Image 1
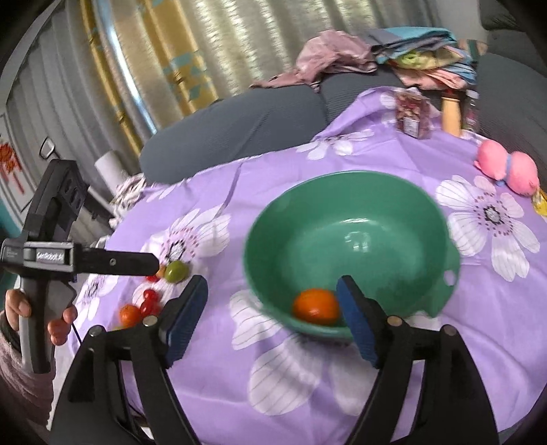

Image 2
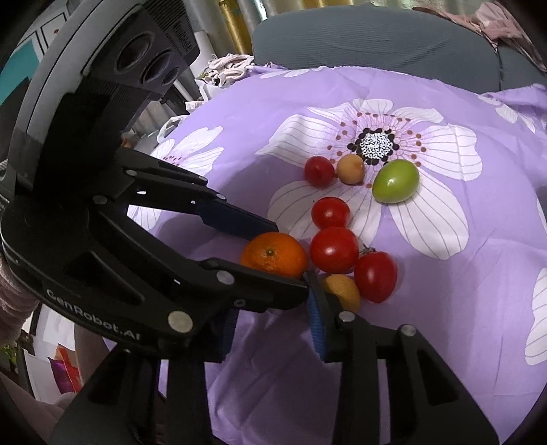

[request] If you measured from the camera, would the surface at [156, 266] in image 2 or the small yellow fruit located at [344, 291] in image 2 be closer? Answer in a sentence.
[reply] Looking at the surface at [156, 266] in image 2 and the small yellow fruit located at [344, 291] in image 2, the camera sits closer to the surface at [156, 266] in image 2.
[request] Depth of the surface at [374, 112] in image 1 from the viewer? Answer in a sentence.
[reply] Relative to the camera, the surface at [374, 112] in image 1 sits at a depth of 49.6 cm.
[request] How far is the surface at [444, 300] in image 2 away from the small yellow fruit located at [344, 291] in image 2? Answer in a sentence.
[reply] The direct distance between the surface at [444, 300] in image 2 and the small yellow fruit located at [344, 291] in image 2 works out to 7.3 cm.
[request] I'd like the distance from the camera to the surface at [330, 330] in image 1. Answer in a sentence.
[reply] The range from the camera to the surface at [330, 330] in image 1 is 12.0 cm.
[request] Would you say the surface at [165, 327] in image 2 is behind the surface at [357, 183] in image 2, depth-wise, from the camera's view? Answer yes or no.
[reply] No.
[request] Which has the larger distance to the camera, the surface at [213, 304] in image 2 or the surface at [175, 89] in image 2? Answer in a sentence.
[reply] Seen from the camera, of the surface at [213, 304] in image 2 and the surface at [175, 89] in image 2 the further one is the surface at [175, 89] in image 2.
